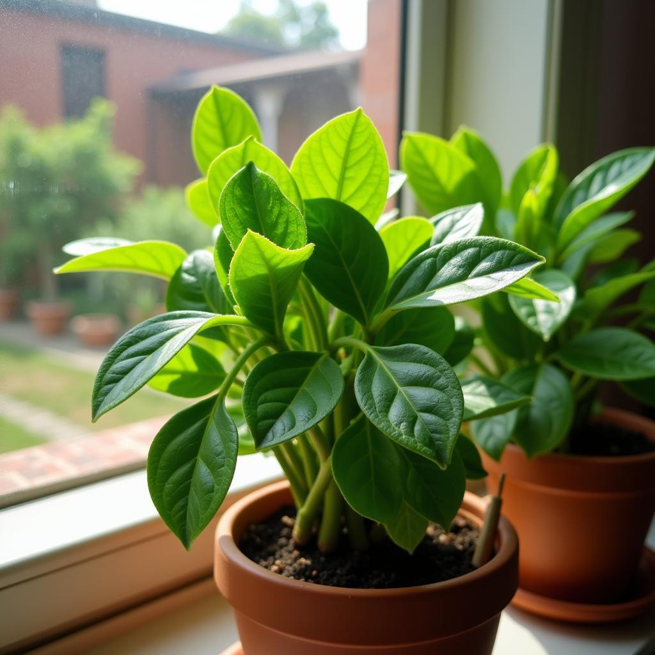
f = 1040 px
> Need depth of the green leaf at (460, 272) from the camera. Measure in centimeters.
50.6 centimeters
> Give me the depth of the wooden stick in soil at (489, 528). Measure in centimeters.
59.1 centimeters
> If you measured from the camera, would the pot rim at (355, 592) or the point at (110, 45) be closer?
The pot rim at (355, 592)
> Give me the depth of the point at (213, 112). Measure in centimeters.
59.8 centimeters
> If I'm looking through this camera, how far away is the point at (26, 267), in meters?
0.686 meters
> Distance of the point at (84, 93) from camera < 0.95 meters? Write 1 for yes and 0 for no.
1
